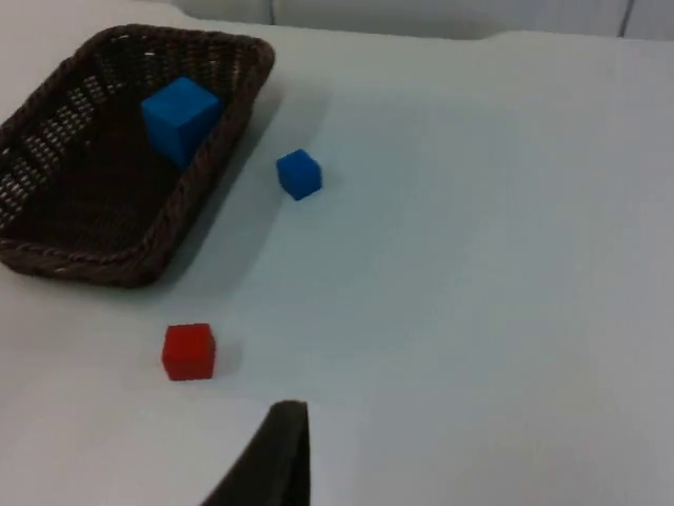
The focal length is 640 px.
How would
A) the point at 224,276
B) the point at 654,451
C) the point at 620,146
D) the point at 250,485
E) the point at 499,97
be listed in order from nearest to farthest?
1. the point at 250,485
2. the point at 654,451
3. the point at 224,276
4. the point at 620,146
5. the point at 499,97

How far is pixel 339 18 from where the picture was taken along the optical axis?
30.32 inches

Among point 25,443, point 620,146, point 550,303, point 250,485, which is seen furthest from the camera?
point 620,146

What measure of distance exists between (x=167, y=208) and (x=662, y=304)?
1.205ft

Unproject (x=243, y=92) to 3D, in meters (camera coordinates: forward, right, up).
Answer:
(0.562, -0.080, 0.156)

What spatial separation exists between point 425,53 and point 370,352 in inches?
15.43

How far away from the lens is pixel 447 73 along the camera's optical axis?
0.68 m

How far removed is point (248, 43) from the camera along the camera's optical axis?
0.61m

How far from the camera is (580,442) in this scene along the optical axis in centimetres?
40.5

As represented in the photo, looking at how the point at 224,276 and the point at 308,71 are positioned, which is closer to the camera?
the point at 224,276

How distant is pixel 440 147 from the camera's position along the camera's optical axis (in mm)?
601

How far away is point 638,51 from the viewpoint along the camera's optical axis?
67.8 cm

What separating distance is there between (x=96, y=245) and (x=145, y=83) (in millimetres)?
215

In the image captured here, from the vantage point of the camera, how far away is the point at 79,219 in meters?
0.55

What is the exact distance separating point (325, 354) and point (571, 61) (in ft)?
1.42

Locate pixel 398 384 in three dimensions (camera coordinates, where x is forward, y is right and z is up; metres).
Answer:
(0.441, 0.043, -0.078)

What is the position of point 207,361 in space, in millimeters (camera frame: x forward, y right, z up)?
(446, -89, -63)

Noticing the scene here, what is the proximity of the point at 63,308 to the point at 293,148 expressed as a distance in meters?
0.25

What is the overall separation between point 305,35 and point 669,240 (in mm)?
454

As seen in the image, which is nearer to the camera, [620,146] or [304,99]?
[620,146]

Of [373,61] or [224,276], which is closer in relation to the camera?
[224,276]

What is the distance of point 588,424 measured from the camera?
0.41m

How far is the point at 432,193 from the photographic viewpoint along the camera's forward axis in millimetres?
562
